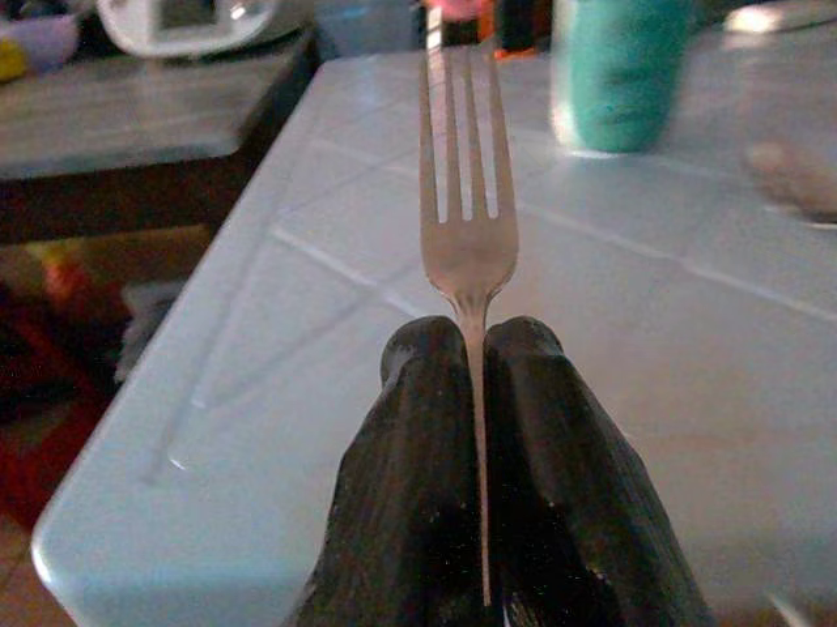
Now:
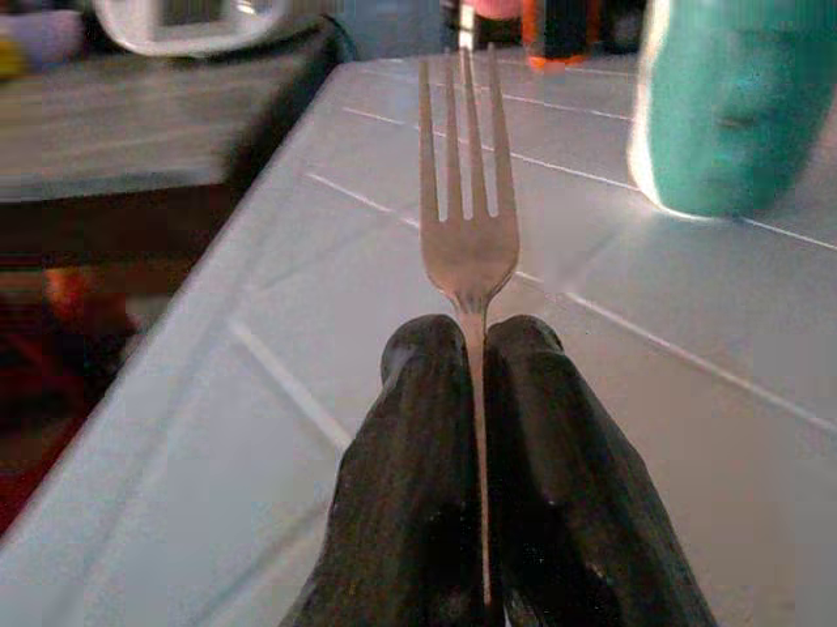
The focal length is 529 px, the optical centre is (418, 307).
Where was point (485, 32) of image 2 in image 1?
[454, 30]
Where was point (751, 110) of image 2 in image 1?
[631, 71]
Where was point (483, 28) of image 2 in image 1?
[448, 27]
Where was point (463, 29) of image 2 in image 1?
[434, 30]
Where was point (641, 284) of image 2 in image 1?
[561, 194]
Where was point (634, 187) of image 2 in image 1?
[564, 138]
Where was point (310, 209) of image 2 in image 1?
[316, 163]
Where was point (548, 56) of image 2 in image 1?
[504, 49]
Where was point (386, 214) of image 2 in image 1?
[376, 163]
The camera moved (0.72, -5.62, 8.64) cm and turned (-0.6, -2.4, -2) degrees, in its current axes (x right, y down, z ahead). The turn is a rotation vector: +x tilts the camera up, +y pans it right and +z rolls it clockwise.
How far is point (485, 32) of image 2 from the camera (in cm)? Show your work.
Match in image 1: (454, 30)
Lens distortion: small
With the camera's turn undone = (454, 30) rotated by (0.6, 2.4, 2) degrees = (486, 24)
Parallax in y = 24 - 32 = -8 px, too small to triangulate
Estimated depth ~ 63.8 cm
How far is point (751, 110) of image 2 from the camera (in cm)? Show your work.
Match in image 1: (631, 71)
Lens distortion: small
With the camera's turn undone = (631, 71) rotated by (0.6, 2.4, 2) degrees = (667, 68)
Parallax in x = 667 - 751 = -84 px
Pixels from centre = 667 - 418 = 249 px
Depth = (focal length * move right - pixels from centre * move ahead) / parallax = (529 * 0.72 - 249 * 8.64) / (-84) = (380.88 - 2151.36) / (-84) = -1770.48 / (-84) = 21.1 cm
